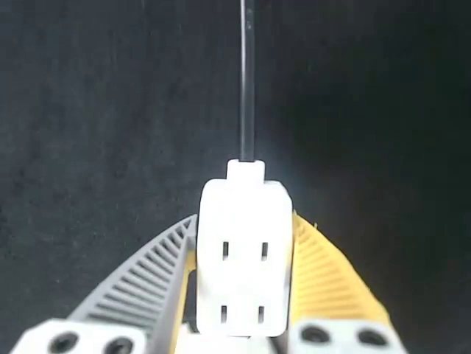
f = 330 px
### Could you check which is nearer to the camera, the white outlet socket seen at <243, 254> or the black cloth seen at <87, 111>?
the white outlet socket

